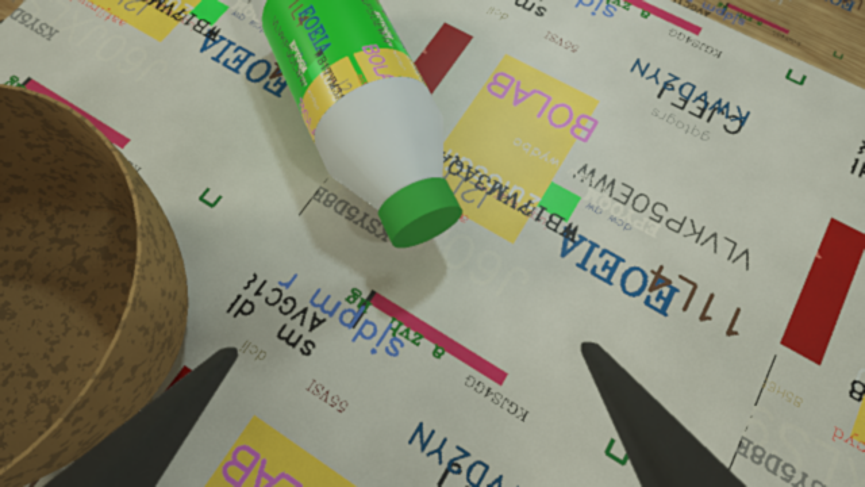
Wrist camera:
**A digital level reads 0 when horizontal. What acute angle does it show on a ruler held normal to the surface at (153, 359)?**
10°

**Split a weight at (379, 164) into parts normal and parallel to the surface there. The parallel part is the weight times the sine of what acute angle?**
37°

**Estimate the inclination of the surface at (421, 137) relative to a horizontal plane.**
41°

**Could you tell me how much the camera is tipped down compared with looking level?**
71°

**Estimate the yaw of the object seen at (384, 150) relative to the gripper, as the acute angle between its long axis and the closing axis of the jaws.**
65°

